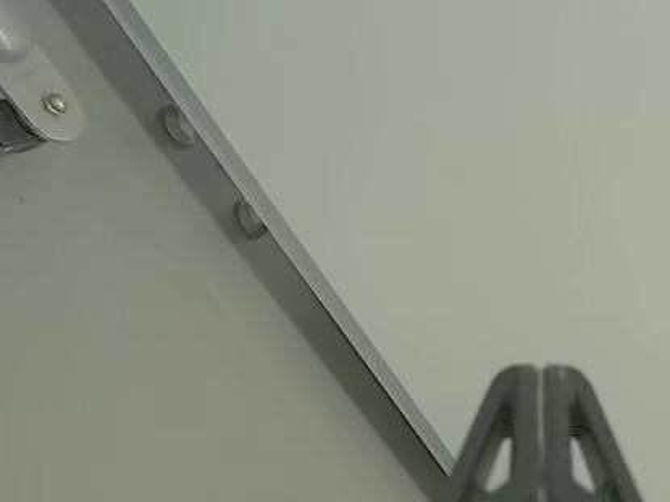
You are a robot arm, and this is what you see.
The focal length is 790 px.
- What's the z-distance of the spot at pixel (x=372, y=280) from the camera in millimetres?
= 709
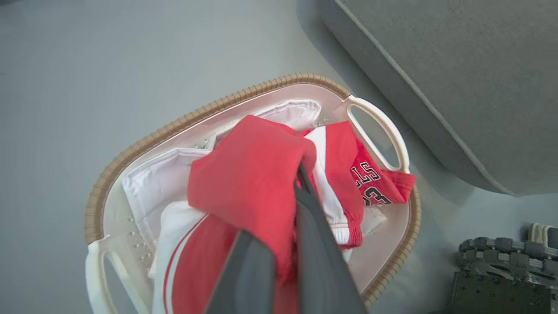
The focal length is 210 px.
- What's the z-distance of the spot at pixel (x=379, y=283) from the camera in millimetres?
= 195
